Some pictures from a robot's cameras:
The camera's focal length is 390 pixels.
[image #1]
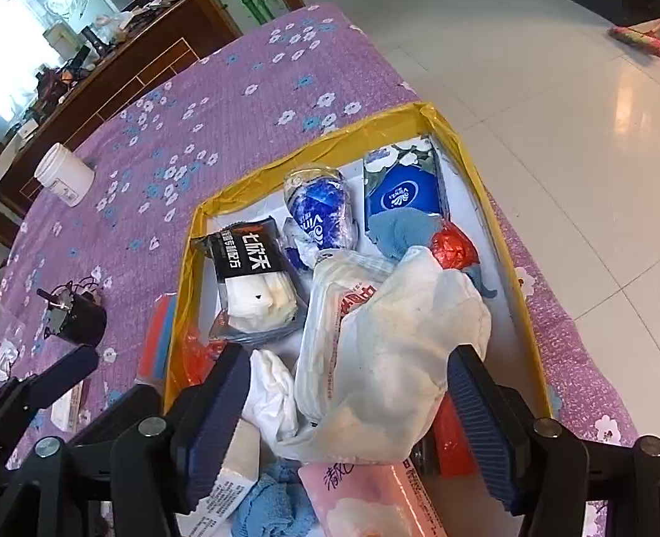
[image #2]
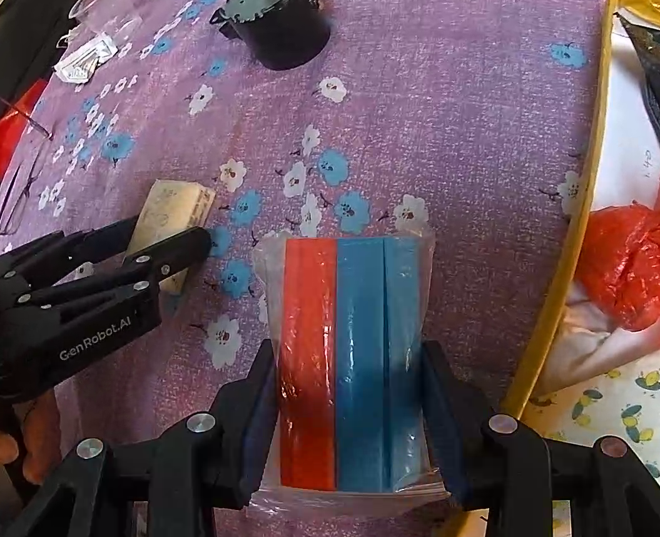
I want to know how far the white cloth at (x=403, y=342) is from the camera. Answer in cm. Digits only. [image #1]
16.9

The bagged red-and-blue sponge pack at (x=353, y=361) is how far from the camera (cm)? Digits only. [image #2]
10.9

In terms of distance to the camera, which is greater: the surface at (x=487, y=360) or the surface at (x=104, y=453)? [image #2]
surface at (x=487, y=360)

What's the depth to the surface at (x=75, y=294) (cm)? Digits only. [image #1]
37.1

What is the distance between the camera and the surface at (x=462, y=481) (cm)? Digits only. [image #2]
6.9

